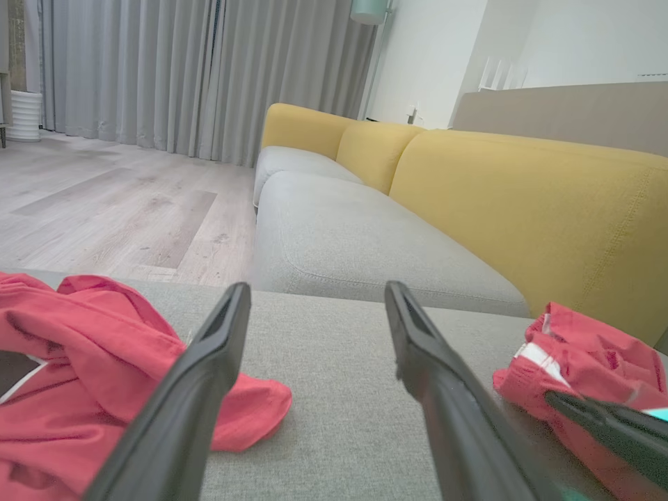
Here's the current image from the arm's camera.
[request] What's the camera's distance to the jersey at 44,355? A rough figure will do.
[reply] About 6 inches.
[request] Quick check: how far is the jersey at 44,355 from point 347,253? A rough figure will do.
[reply] Approximately 21 inches.
[request] When you look at this photo, can you tell me which of the two, point 495,95 or point 321,323, is positioned farther away from the camera that took it?
[reply] Point 495,95, I'd say.
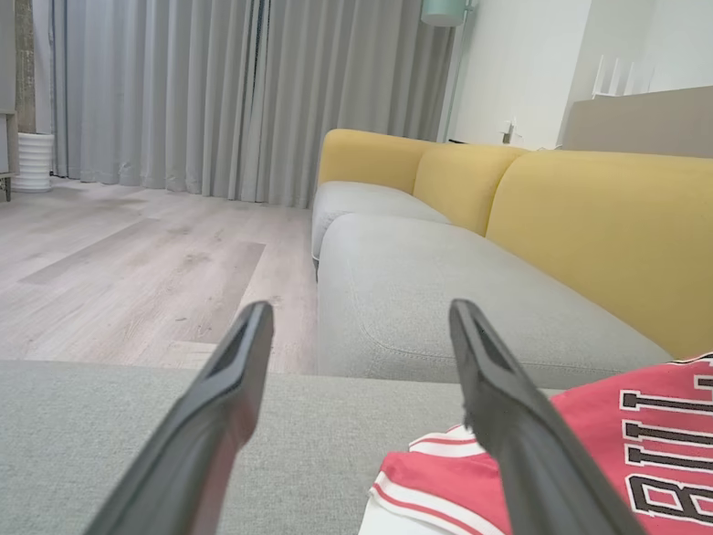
[request] What's the camera's distance to the yellow backrest at 687,232? A rough figure will do.
[reply] About 31 inches.
[request] Quick check: how far is the yellow backrest at 687,232 from point 328,255? A rough figure will do.
[reply] Approximately 32 inches.
[request] When you look at this photo, can you tell me which of the two, point 298,38 or point 328,255, is positioned farther away from the camera that took it?
[reply] Point 298,38, I'd say.
